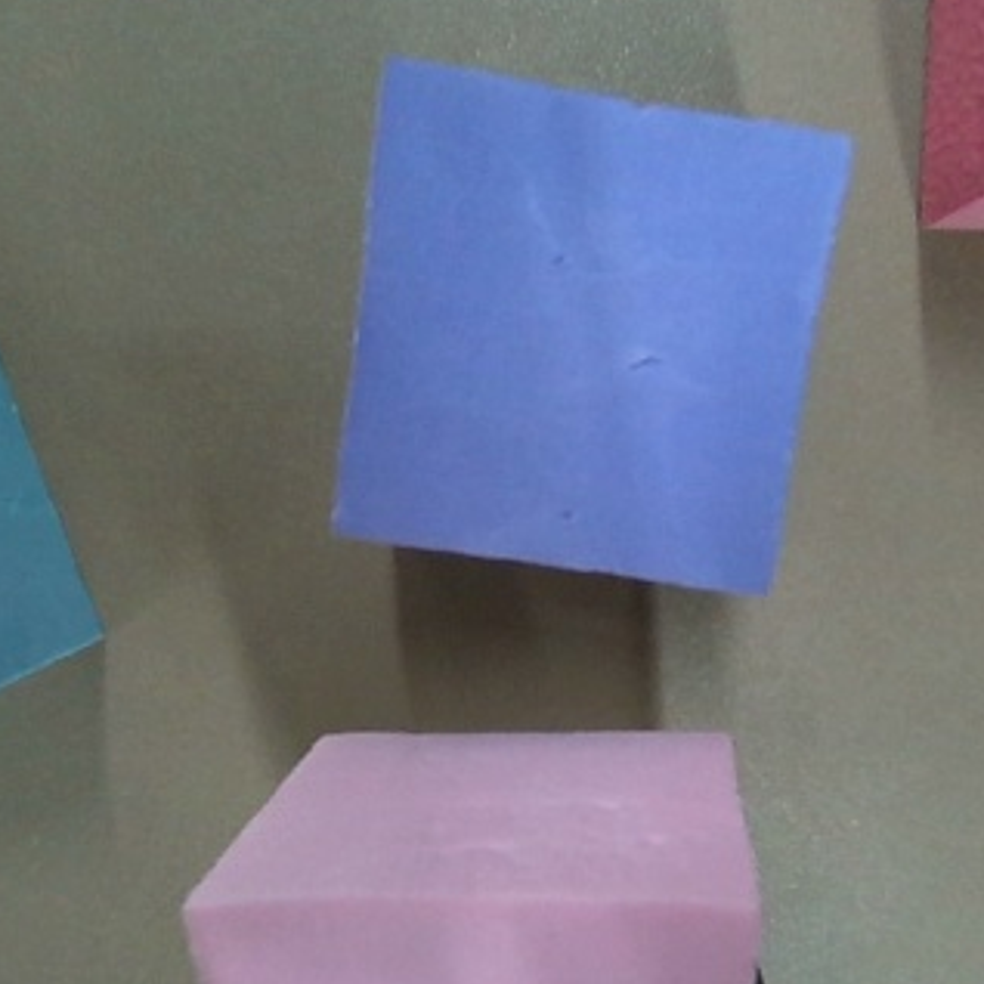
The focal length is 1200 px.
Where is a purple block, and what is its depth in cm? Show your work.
Pixel: (595, 270)
Endpoints: (540, 560), (620, 100)
Size in the image = √((620 − 540)² + (560 − 100)²) = 467 px
True size ≈ 5.9 cm
Distance = focal length × true size / size in the image = 1200 × 5.9 / 467 = 15.2 cm
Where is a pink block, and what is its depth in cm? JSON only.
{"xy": [478, 945], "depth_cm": 12.3}
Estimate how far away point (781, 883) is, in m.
0.230
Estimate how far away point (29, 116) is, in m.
0.206
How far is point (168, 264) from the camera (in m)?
0.210
